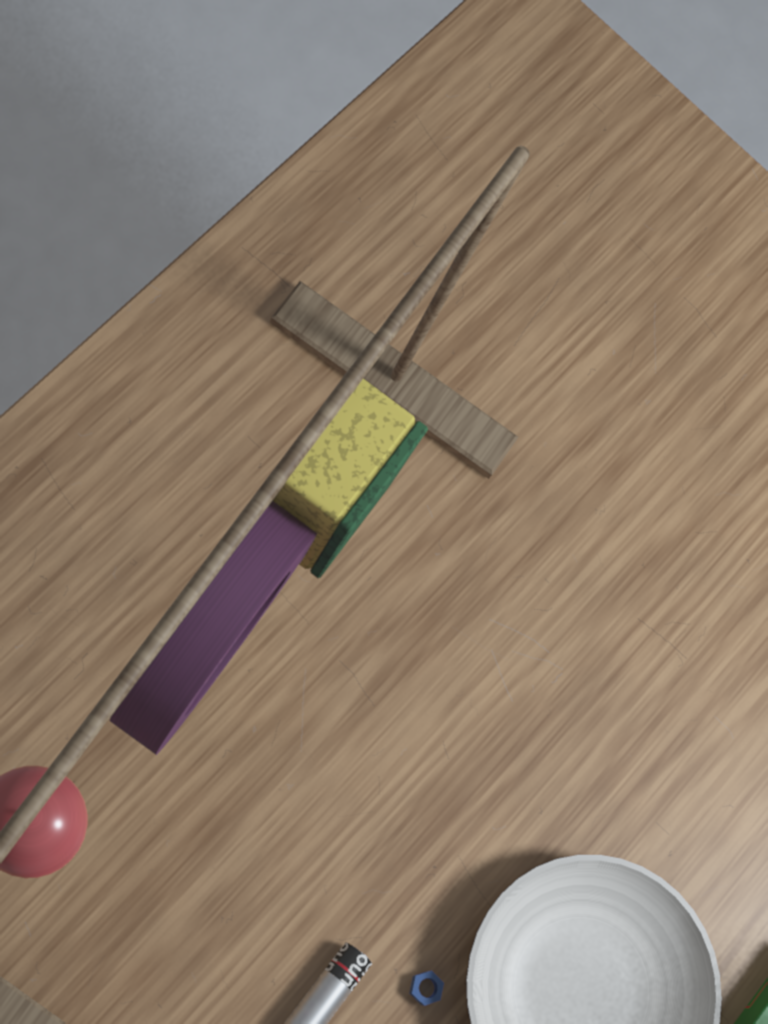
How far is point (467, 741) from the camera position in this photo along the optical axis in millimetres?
954

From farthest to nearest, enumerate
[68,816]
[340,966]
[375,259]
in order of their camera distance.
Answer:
[375,259] > [340,966] > [68,816]

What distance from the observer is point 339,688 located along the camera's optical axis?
94.8cm

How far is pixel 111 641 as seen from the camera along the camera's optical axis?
0.931 m

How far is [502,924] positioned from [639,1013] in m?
0.094

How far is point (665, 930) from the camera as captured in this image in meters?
0.932

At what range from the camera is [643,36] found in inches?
84.16

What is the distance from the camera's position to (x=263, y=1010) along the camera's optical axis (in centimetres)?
89.4

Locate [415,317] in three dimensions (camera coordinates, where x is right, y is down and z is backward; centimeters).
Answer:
(1.9, -11.8, -101.9)

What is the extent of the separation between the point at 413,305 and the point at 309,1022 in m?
0.400

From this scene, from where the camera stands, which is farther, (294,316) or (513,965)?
(294,316)

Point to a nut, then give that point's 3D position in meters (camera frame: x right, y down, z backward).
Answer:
(436, 992), at (0.028, 0.259, -0.905)

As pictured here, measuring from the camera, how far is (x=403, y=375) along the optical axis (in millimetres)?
994

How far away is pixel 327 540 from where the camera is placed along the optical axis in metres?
0.717

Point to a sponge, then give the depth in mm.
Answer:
(349,471), 690 mm

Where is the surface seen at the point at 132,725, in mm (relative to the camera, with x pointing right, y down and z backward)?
(-102, 87, -683)

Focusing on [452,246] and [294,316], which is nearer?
[452,246]

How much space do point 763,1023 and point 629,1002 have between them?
0.238 feet

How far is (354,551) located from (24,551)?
0.612 feet
